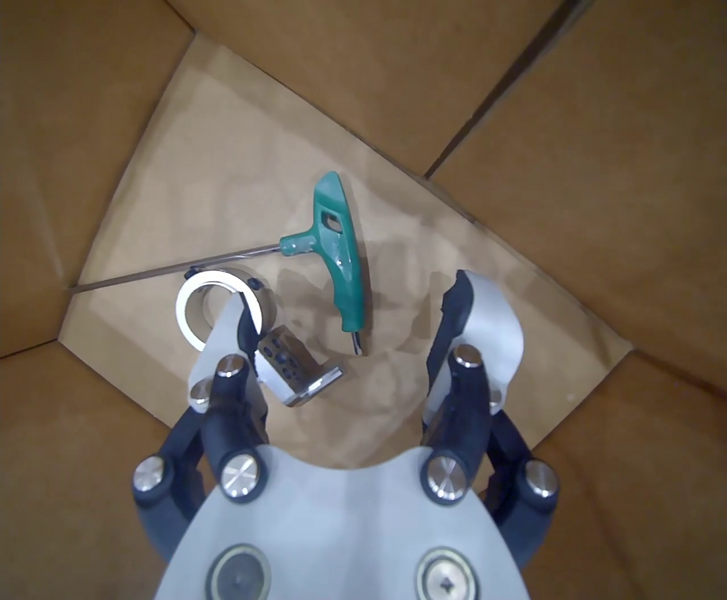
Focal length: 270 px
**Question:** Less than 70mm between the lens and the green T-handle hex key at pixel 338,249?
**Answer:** Nope.

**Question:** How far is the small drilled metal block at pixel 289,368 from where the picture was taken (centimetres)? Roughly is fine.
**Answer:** 15cm.

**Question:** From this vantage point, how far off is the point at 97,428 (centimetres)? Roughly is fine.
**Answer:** 15cm.

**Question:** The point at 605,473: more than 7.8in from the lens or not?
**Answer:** Nope.

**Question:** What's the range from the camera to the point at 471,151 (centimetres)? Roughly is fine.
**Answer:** 8cm.

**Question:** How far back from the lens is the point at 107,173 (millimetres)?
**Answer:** 137mm.

